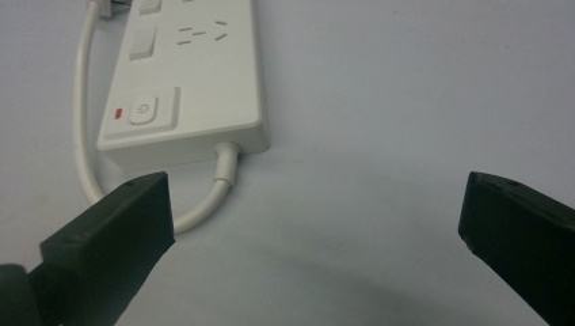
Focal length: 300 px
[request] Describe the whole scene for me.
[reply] A white power strip lies on a plain pale surface towards the upper left, with its white cord curving around its left side. Two dark gripper fingers come in from the left and right edges. The rest of the surface in view is empty.
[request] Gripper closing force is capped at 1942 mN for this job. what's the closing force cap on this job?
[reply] 1942 mN
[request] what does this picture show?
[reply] A wrist camera view of a white power strip and its cord on a light surface, with dark gripper fingers at both sides.
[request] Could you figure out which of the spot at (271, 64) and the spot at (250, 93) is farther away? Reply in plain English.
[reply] The spot at (271, 64) is deeper.
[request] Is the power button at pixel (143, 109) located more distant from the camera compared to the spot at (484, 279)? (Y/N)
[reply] Y
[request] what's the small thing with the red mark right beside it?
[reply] a power button
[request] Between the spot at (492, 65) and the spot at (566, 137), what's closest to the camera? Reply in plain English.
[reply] The spot at (566, 137) is nearer.
